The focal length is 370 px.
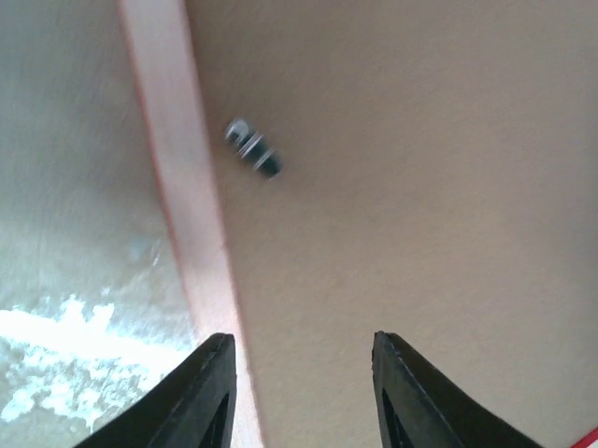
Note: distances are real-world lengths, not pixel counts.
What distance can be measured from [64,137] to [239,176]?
5.5cm

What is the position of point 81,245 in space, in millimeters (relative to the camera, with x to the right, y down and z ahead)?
(-71, 7, 118)

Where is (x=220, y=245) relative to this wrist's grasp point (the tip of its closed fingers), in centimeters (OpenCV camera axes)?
(-3.1, -2.6, 4.0)

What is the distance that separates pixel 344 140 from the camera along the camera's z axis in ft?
0.467

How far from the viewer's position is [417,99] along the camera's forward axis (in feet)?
0.491

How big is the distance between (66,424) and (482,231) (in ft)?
0.651

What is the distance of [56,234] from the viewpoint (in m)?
0.114

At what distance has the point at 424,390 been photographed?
6.3 centimetres

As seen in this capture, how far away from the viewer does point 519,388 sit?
0.241 meters

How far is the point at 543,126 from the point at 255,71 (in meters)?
0.155

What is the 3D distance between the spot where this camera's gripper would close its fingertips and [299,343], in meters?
0.060

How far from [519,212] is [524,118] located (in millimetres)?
50

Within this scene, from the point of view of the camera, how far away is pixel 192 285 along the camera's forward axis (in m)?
0.136

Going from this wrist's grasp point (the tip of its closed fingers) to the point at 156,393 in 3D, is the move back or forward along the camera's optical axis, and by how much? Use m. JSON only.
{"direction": "back", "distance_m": 0.032}

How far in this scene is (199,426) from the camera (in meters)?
0.069

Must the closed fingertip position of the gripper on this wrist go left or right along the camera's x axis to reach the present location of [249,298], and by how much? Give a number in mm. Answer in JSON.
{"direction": "left", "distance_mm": 21}

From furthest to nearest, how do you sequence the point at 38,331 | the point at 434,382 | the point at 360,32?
1. the point at 360,32
2. the point at 38,331
3. the point at 434,382

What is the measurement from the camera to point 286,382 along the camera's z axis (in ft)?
0.506

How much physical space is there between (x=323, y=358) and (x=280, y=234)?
6.0 cm

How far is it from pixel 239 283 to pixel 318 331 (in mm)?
42

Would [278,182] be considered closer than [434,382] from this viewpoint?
No

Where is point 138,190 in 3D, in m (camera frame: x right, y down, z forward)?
(-0.054, -0.011, 0.121)

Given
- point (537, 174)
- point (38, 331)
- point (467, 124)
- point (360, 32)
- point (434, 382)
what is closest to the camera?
point (434, 382)

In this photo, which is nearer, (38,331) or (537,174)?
(38,331)

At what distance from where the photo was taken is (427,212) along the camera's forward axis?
16.6 cm

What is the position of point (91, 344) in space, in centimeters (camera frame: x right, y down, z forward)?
(-7.3, 4.2, 12.7)

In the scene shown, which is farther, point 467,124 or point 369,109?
point 467,124
